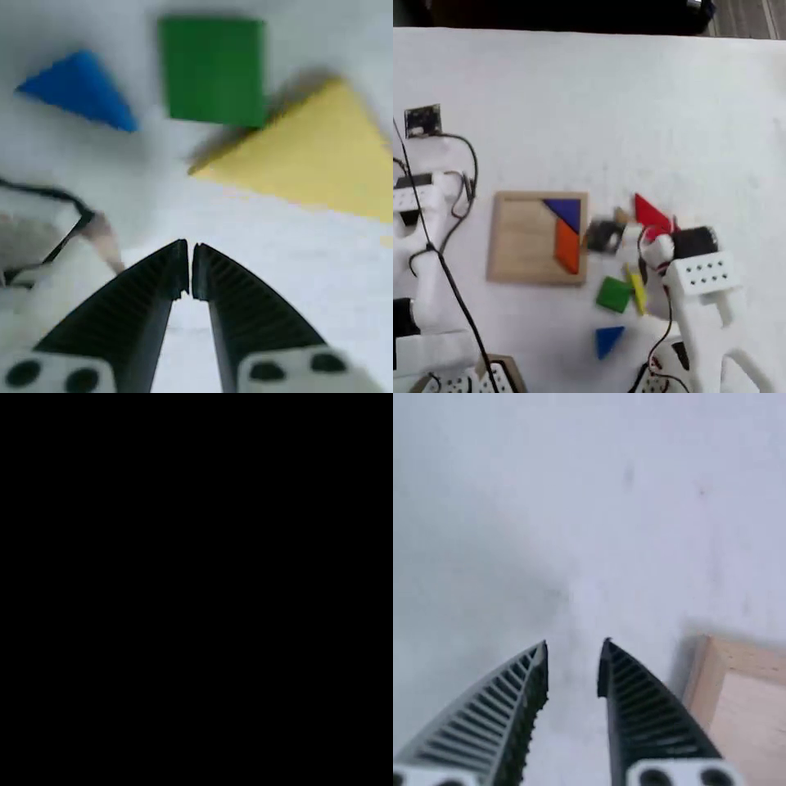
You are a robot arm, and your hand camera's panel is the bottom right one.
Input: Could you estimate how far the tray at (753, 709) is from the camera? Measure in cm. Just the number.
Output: 14.7
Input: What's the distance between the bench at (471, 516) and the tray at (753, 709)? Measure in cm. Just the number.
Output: 13.1
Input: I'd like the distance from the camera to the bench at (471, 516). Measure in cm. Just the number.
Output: 13.7
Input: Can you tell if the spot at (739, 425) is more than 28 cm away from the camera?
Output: no
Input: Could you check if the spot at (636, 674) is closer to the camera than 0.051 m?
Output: no
